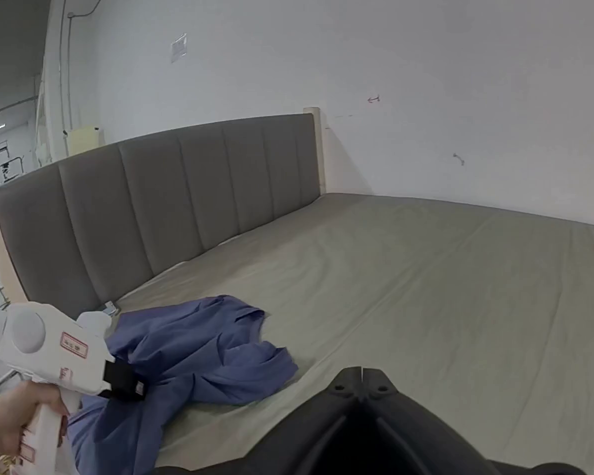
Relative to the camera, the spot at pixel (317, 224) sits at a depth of 89cm.
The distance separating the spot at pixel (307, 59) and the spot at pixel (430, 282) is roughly 111cm.
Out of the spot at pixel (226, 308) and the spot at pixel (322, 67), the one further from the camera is the spot at pixel (322, 67).
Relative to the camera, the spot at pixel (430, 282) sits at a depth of 49cm.
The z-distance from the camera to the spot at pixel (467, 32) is 69cm.
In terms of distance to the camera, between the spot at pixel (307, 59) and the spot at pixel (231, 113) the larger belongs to the spot at pixel (231, 113).
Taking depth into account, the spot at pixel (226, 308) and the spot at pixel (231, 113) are 133cm apart.
